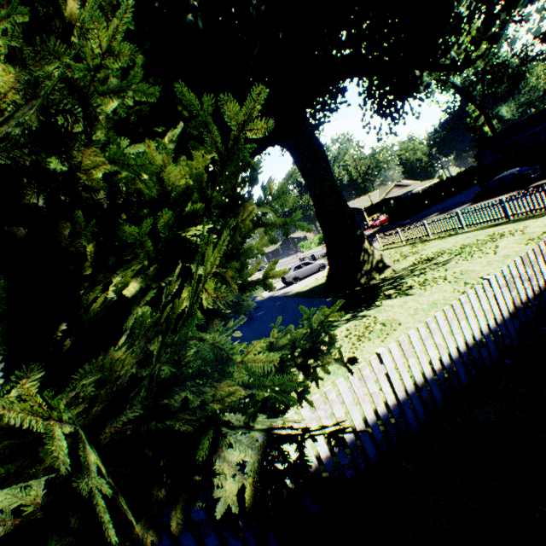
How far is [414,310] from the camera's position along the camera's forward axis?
906 cm

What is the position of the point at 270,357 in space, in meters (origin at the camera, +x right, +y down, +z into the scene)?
(-0.02, 0.53, 1.70)

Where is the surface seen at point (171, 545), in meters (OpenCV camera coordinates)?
(-1.21, 3.23, 3.23)

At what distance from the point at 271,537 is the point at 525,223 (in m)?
16.5

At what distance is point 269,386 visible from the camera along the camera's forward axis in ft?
5.02

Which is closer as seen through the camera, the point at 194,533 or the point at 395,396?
the point at 194,533

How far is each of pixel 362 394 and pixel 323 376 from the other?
3392 millimetres

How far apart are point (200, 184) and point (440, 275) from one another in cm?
1152

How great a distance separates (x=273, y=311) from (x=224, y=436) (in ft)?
54.5

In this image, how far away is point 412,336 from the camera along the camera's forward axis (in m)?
4.59

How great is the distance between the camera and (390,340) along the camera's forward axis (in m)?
7.78

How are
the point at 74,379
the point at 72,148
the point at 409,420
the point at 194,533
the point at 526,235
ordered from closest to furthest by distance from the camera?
the point at 72,148 < the point at 74,379 < the point at 194,533 < the point at 409,420 < the point at 526,235

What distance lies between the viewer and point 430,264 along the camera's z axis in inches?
525

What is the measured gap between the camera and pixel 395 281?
13.0 metres

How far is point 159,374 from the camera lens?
5.41 feet

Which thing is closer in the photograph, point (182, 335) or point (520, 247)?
point (182, 335)

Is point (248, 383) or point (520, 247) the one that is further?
point (520, 247)

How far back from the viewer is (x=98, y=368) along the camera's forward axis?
1532mm

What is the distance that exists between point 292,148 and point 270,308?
10755 millimetres

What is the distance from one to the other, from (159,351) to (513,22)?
1786 inches

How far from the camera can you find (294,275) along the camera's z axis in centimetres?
2608

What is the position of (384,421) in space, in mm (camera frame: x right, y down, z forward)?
(1752, 2330, 4297)

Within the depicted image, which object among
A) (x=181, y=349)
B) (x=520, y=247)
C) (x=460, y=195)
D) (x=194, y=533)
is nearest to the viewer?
(x=181, y=349)
